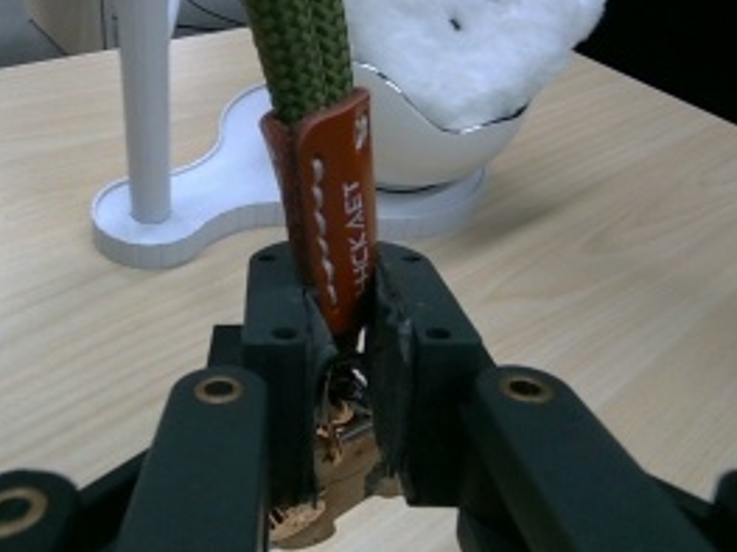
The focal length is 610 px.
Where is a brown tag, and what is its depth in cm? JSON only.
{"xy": [320, 155], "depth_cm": 7.6}
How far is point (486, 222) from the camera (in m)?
0.352
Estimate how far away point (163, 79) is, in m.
0.255
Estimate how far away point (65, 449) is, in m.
0.216
